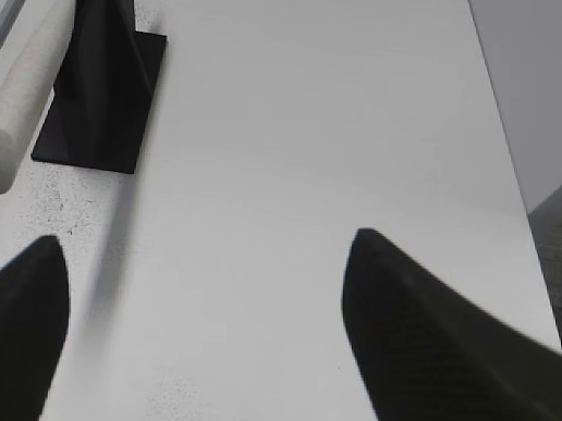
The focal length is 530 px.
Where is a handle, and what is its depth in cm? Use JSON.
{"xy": [27, 87], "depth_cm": 25.6}
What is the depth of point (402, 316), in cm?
9.2
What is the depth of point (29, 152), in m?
0.41
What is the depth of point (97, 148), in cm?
40.3
